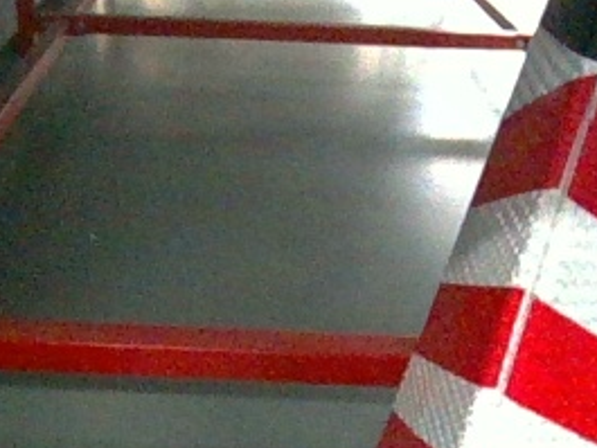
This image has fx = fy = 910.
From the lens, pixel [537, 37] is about 0.58 metres away.
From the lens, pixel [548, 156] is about 0.53 metres away.
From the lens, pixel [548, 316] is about 0.54 metres away.
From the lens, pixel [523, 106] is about 0.58 metres away.
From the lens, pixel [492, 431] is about 0.57 metres away.
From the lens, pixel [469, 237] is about 0.63 metres away.
